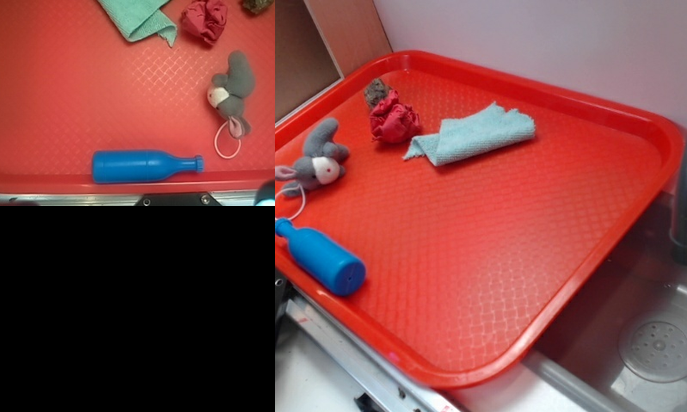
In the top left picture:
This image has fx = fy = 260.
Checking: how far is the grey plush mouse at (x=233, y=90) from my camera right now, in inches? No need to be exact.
10 in.

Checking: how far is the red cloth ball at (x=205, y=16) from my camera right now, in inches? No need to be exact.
11 in.

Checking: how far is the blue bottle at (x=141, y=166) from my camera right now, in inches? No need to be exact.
10 in.

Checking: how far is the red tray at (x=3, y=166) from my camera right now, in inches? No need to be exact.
11 in.

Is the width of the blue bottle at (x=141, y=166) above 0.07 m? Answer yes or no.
No.

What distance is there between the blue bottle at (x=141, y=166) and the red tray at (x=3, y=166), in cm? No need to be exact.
15 cm.

